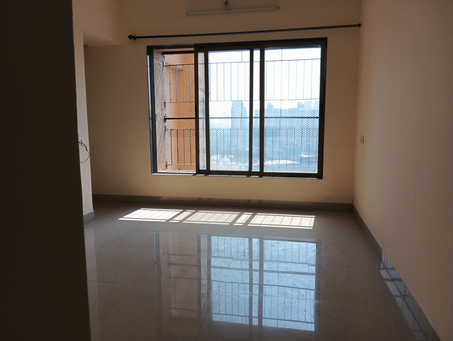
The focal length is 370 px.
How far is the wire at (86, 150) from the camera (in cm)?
392.2
